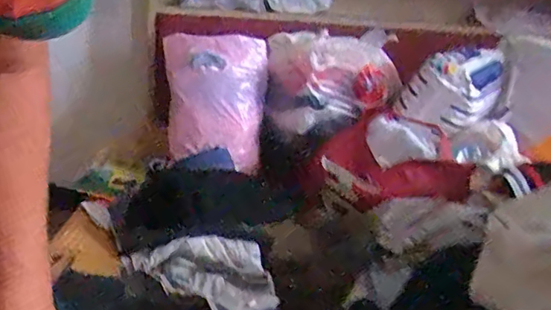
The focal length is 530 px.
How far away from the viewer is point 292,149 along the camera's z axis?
3.528 ft

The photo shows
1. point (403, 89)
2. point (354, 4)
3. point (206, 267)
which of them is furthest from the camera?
point (354, 4)

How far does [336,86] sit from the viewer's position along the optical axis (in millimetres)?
1075

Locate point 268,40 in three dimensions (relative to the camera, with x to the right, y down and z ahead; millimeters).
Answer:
(-16, -241, 1141)

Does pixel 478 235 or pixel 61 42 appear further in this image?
pixel 61 42

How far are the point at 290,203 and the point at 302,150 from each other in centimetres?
11.9

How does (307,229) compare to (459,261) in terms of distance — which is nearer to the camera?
(459,261)

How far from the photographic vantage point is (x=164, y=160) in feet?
3.67

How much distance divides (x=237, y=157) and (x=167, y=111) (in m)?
0.20

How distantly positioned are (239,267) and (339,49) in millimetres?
623

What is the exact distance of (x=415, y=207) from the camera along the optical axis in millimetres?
860

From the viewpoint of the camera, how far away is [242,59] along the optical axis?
110.1cm

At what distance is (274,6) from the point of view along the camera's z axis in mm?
1768

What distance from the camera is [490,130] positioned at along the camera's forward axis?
41.61 inches

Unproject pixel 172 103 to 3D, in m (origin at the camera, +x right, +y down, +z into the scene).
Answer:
(-0.220, -0.109, 1.129)

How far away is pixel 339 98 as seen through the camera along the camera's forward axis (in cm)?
106.4

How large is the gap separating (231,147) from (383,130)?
30.2 centimetres

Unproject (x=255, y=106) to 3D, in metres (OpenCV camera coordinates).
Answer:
(-0.041, -0.098, 1.092)

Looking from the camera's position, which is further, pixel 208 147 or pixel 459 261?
pixel 208 147

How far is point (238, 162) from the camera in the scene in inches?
42.18

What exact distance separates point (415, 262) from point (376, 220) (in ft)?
0.40

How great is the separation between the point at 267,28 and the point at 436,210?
993mm

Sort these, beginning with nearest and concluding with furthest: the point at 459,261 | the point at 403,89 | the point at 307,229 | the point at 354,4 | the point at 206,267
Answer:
the point at 206,267, the point at 459,261, the point at 307,229, the point at 403,89, the point at 354,4
